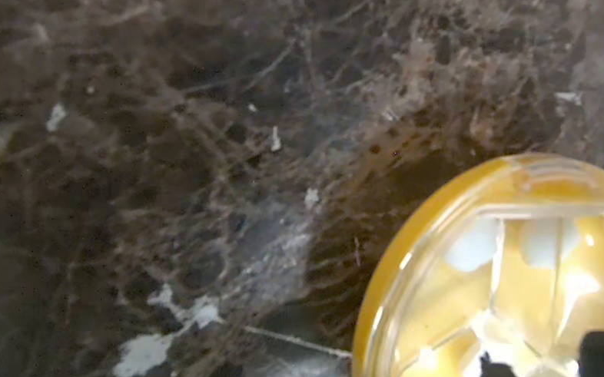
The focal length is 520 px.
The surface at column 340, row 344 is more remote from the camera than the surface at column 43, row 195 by 1.1 inches.
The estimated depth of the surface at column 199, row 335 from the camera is 4.2 inches.
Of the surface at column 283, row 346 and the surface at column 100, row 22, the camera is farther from the surface at column 283, row 346.
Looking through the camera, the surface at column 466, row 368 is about 4.7 inches away.
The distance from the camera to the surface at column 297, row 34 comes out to 3.7 inches.
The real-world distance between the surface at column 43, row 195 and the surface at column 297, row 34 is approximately 1.9 inches.
